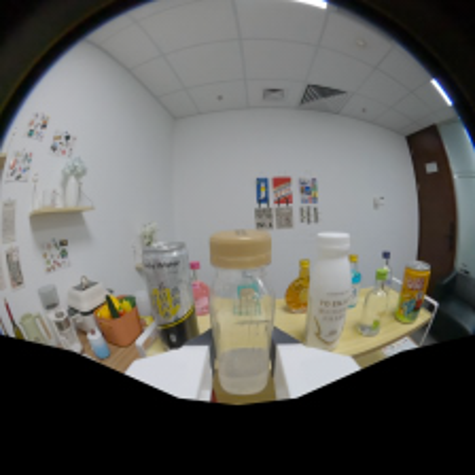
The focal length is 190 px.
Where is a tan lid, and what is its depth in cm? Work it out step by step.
Location: (238, 249)
Endpoints: (210, 249), (270, 249)
Size in the image = 270 - 210 = 60 px
Real size ≈ 2.9 cm
Depth = focal length × real size / size in the image = 190 × 2.9 / 60 = 9.2 cm
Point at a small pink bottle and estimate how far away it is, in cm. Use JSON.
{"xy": [200, 289], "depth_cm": 31.0}
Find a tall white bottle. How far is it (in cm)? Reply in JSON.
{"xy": [329, 274], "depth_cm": 17.5}
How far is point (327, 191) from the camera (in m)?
1.88
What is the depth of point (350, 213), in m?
1.88
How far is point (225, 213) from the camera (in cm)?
201.1
